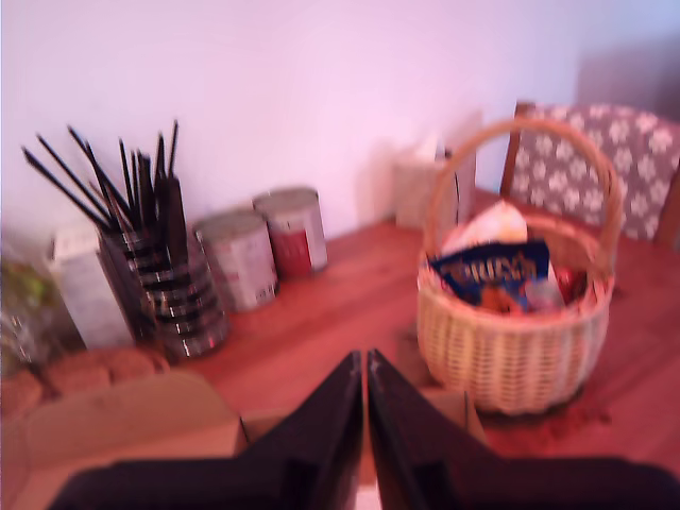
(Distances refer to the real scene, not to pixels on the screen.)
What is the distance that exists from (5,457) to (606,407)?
1.800 ft

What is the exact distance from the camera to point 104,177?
0.533 metres

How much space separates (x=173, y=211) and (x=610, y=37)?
101.0 centimetres

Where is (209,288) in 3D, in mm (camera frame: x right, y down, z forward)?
(-174, 35, 609)

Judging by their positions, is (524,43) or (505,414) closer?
(505,414)

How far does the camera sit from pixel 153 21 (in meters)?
0.582

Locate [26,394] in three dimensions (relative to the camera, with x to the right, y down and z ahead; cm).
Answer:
(-32.4, 13.5, 48.7)

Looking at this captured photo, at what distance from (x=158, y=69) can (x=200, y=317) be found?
1.031 feet

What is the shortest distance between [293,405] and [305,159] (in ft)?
1.326

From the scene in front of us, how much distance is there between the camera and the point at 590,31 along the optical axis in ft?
3.300

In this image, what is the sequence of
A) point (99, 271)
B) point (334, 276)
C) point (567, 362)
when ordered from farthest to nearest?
1. point (334, 276)
2. point (99, 271)
3. point (567, 362)

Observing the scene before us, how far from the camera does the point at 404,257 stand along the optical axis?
0.769 metres

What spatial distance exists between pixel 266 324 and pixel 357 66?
1.383 ft

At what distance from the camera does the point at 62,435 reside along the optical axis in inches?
16.56

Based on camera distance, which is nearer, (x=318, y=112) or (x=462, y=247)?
(x=462, y=247)

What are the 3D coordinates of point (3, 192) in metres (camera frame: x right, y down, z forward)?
(-0.405, -0.080, 0.568)

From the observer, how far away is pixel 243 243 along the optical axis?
638 millimetres

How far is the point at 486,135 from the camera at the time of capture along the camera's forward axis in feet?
1.523

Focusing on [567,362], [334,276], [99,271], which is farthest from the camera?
[334,276]

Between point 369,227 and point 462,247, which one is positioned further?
point 369,227

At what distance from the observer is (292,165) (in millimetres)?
756

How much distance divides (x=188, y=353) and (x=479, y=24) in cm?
72.5

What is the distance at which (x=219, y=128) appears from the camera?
0.673 meters
